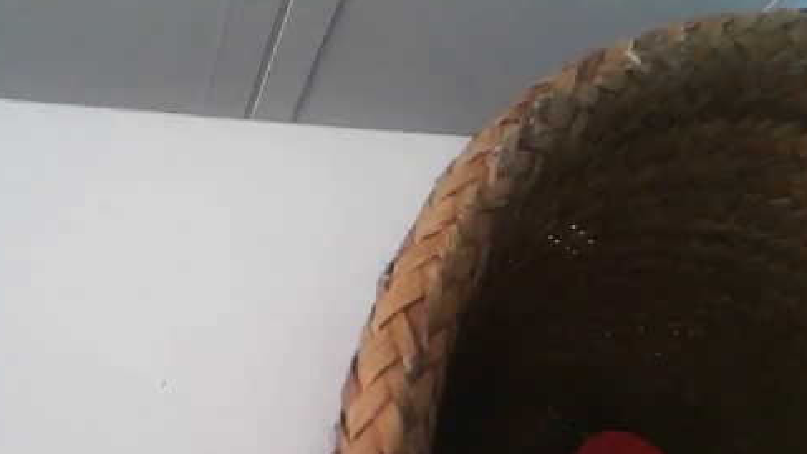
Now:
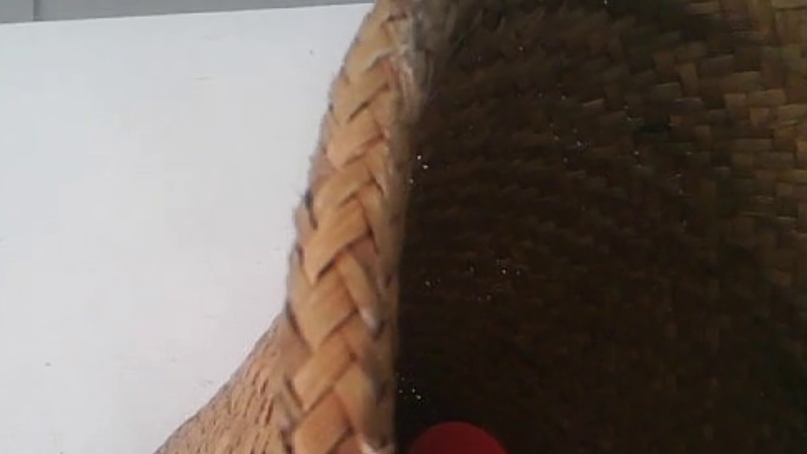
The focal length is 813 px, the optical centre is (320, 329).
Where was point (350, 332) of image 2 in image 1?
moved
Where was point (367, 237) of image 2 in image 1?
moved
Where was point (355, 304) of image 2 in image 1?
moved
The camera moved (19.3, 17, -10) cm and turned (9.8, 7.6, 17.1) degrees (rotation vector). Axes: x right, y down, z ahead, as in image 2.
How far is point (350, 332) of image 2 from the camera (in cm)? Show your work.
Same point in image 1: it moved, so can't triangulate
Depth by eye: about 7.9 cm
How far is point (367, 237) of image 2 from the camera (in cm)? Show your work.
Same point in image 1: it moved, so can't triangulate
Depth by eye: about 8.3 cm
